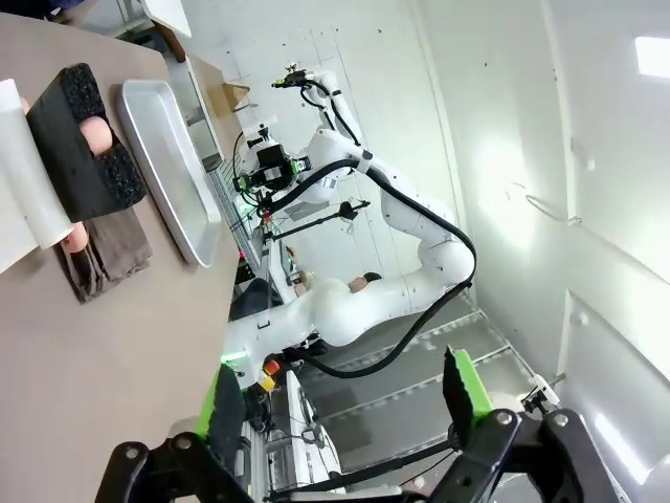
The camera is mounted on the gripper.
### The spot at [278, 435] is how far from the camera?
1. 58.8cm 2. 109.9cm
2.

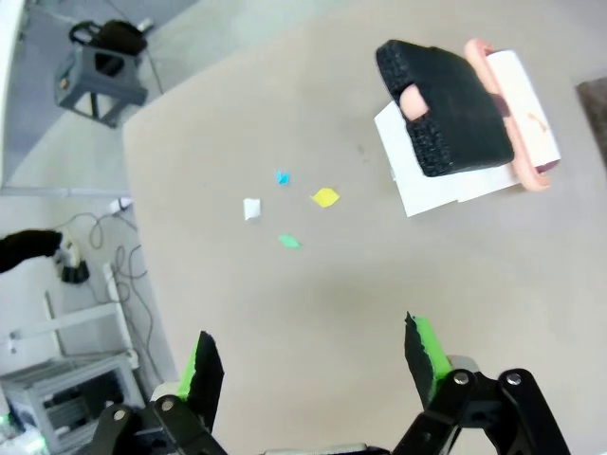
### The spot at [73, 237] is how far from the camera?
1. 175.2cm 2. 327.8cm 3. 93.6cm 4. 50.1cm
1.

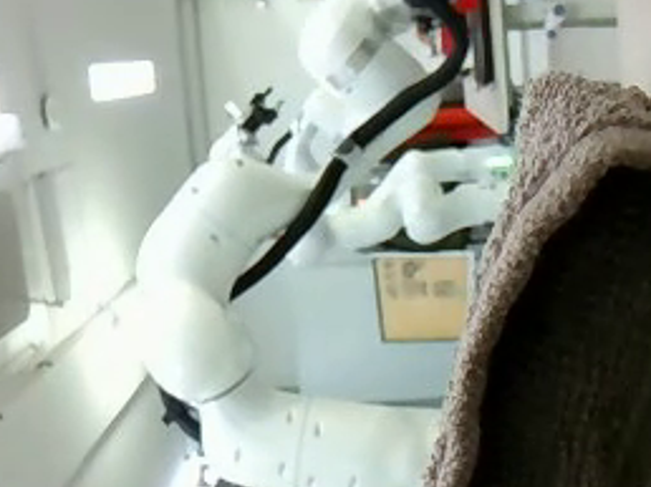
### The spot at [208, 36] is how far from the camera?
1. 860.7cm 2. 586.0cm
2.

